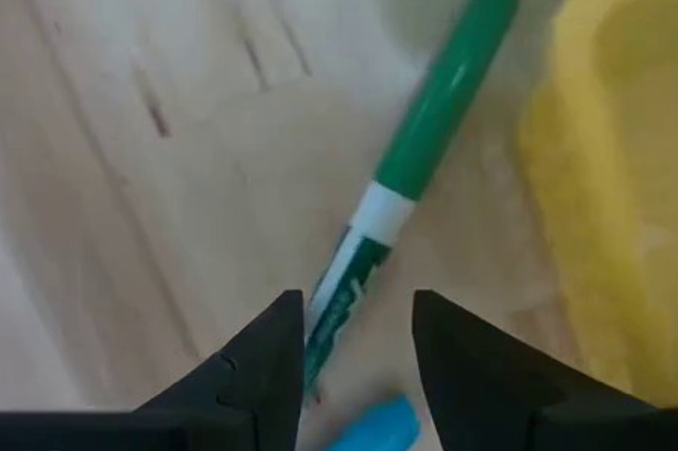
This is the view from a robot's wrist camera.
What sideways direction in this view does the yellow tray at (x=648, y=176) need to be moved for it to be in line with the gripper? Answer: left
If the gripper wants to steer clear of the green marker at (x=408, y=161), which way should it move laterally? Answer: left
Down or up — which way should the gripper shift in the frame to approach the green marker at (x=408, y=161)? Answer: up
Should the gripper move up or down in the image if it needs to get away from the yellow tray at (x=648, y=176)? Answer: down
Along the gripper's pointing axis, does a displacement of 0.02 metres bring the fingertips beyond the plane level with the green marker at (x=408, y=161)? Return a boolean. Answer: True
